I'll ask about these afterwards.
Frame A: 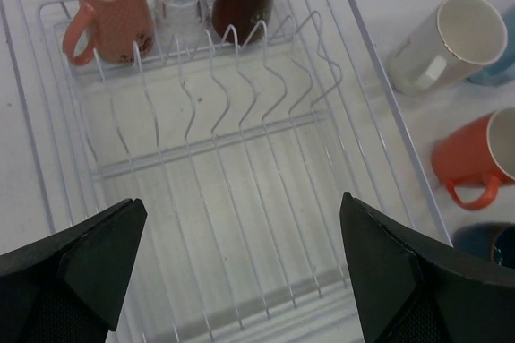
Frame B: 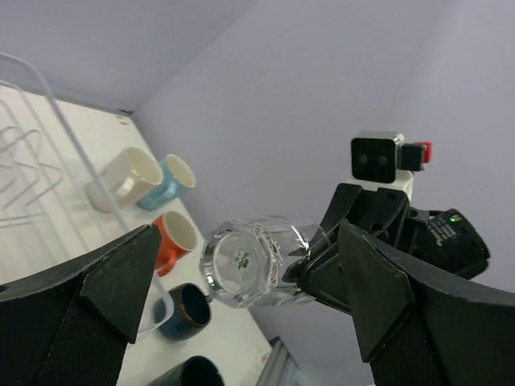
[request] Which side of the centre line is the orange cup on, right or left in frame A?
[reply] right
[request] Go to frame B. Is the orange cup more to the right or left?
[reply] left
